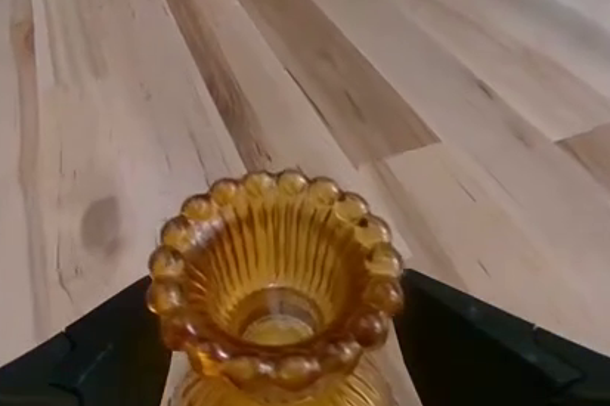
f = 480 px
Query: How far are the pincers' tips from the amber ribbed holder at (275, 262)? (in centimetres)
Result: 2.0
